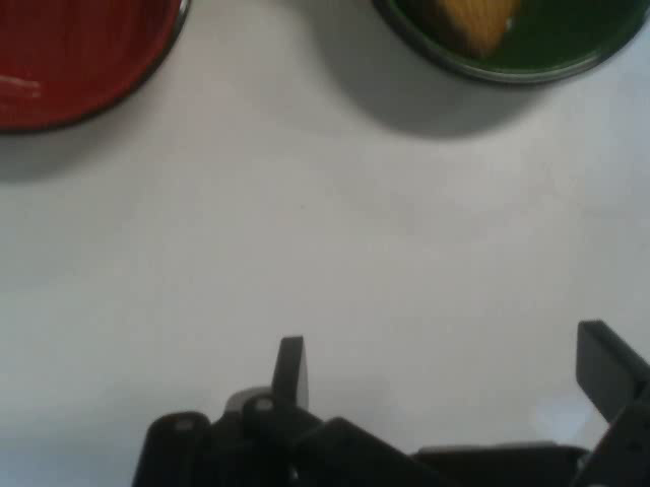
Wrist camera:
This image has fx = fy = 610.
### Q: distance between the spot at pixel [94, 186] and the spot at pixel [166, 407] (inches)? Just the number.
4.8

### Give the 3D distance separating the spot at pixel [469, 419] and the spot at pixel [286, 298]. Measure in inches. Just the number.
4.8

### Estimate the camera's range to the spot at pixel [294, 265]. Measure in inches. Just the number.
13.1

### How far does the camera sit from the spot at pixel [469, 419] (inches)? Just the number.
13.5

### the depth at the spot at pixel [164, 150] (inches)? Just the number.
12.8

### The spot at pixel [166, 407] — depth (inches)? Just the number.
12.8

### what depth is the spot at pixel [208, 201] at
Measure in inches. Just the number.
12.9

